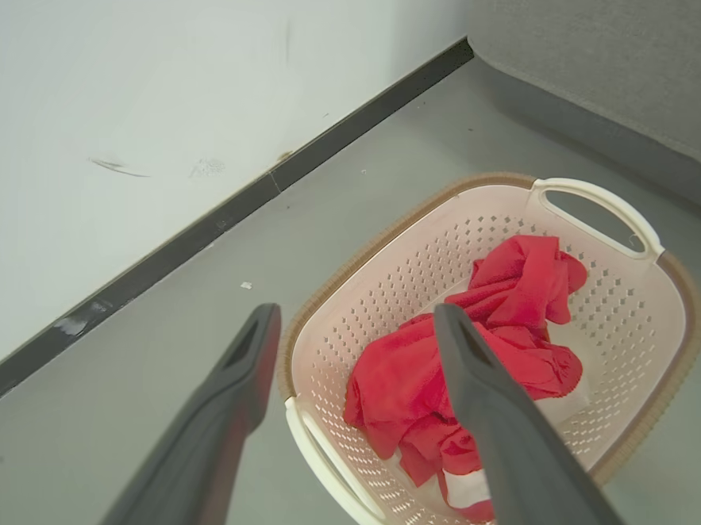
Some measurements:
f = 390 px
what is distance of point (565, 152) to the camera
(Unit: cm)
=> ~53.4 cm
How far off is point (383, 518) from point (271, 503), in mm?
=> ~203 mm
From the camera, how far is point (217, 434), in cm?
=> ~6.8 cm
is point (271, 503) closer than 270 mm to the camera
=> no
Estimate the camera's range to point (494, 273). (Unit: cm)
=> ~34.1 cm
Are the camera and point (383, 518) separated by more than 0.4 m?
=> no
